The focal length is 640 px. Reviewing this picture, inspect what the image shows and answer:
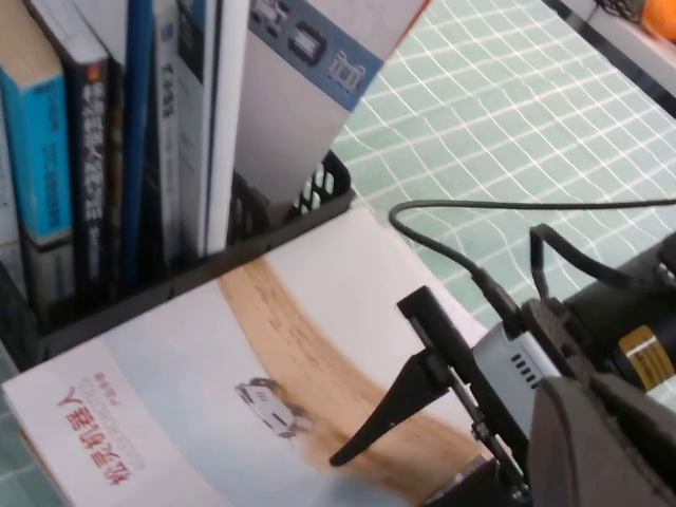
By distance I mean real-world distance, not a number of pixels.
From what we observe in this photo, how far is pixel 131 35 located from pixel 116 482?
9.26 inches

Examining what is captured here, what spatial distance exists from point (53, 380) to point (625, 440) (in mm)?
351

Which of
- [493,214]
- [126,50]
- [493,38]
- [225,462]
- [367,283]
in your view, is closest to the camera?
[126,50]

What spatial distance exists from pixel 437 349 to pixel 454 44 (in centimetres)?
59.4

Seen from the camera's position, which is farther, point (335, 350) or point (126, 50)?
point (335, 350)

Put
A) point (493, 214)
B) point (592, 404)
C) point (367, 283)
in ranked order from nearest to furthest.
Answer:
point (592, 404), point (367, 283), point (493, 214)

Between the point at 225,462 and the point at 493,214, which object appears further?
the point at 493,214

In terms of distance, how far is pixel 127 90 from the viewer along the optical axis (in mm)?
296

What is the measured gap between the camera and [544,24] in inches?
36.31

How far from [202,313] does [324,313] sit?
88 millimetres

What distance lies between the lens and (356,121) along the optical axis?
683mm

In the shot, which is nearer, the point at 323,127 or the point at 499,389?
the point at 499,389

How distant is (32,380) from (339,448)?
186mm

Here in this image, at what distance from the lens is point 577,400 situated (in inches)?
3.99

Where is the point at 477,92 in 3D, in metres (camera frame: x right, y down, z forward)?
(0.166, -0.203, 0.780)

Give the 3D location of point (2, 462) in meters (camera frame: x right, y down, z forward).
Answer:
(-0.208, 0.124, 0.398)

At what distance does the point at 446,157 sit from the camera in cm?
69.4

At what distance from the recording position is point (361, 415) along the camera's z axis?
428 mm

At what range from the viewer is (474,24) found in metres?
0.864

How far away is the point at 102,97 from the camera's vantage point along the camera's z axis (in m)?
0.295

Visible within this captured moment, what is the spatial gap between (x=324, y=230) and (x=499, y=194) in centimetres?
25.9

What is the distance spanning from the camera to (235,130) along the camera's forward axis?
34.5 centimetres

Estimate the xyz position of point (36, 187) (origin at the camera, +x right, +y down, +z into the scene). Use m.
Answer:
(-0.150, -0.036, 0.321)
